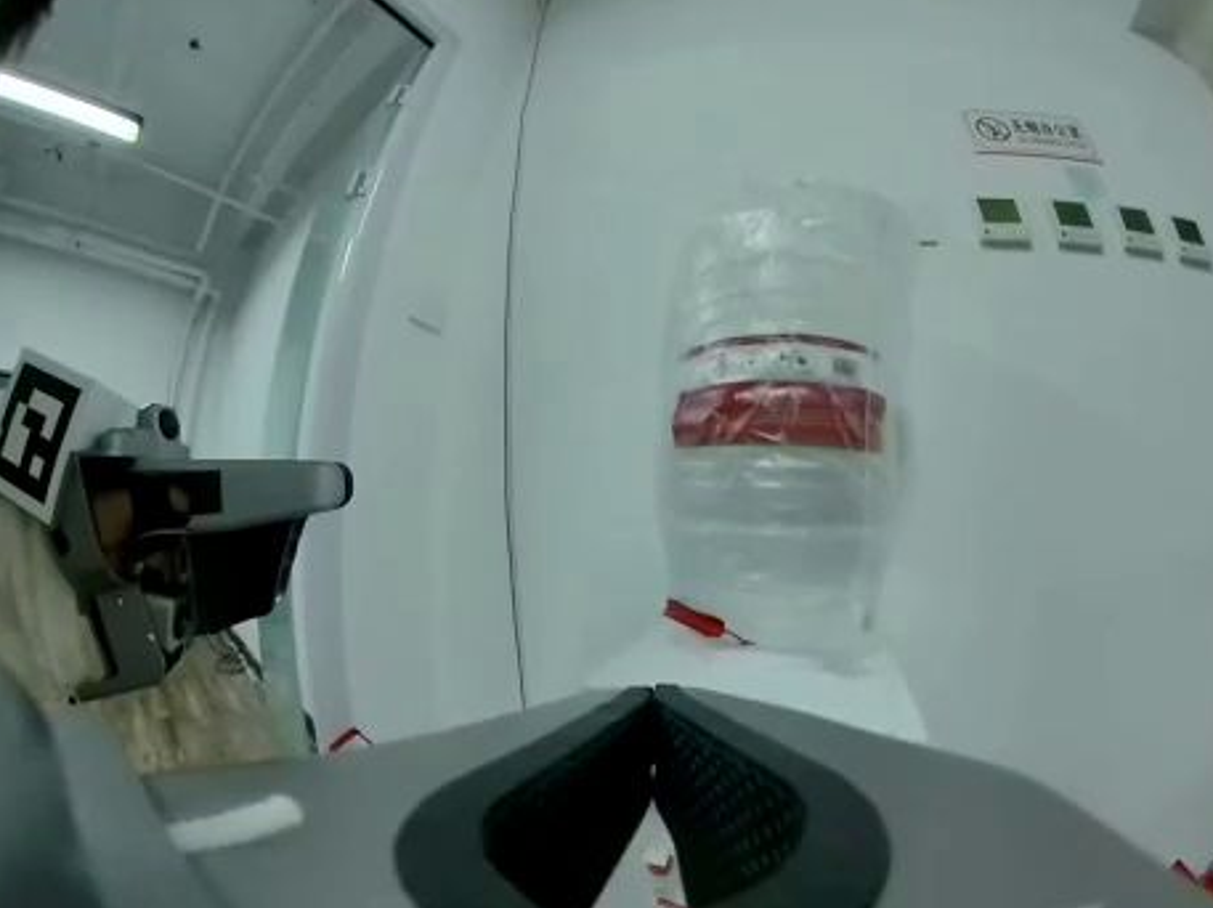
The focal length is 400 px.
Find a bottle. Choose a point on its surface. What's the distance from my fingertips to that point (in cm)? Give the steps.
Where the fingertips would meet: pixel (629, 671), depth ≈ 10.7 cm
Bottle: pixel (779, 447), depth ≈ 33.6 cm
Ahead = object depth - fingertip depth = 33.6 - 10.7 = 22.9 cm
Right of the fingertips ≈ 11.5 cm
Down from the fingertips ≈ -8.4 cm
Total distance = sqrt(ahead^2 + right^2 + down^2) = sqrt(22.9^2 + 11.5^2 + (-8.4)^2) = 27.0 cm
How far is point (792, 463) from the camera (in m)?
0.333
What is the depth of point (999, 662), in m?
0.423
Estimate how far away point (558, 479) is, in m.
0.729
